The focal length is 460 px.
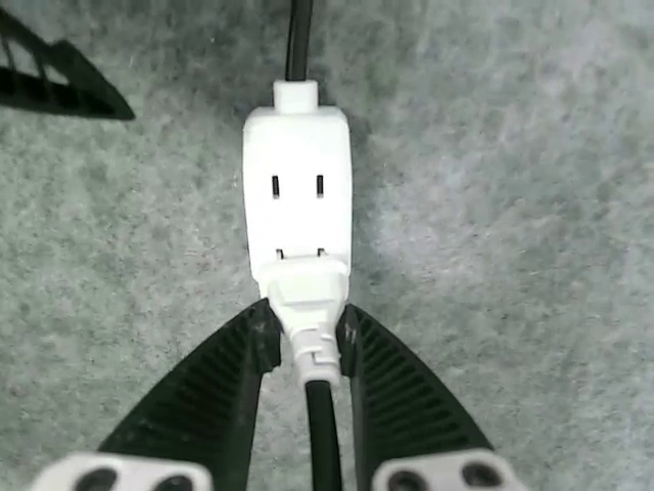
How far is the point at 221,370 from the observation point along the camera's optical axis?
0.103 metres

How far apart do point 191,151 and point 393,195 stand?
0.214 feet

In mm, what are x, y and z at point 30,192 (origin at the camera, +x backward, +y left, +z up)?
(-148, 98, 17)

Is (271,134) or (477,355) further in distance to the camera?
(477,355)

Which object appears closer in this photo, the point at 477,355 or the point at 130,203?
the point at 130,203

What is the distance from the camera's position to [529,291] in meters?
0.166

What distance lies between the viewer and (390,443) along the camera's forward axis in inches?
3.29

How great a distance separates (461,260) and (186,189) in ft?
0.313

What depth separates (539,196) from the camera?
0.495ft

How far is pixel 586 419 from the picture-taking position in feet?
0.636

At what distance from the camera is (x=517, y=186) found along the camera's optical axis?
149 mm

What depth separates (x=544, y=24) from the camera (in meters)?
0.129

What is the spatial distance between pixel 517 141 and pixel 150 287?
13.2 centimetres

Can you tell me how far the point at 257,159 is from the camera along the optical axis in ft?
0.387

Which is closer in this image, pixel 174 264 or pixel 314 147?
pixel 314 147

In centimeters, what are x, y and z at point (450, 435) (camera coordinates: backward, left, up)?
(-8.3, -2.1, -3.4)

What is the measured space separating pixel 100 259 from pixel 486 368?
14.8 cm

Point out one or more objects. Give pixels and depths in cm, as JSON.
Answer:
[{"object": "small plug", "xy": [308, 292], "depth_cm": 13.0}]
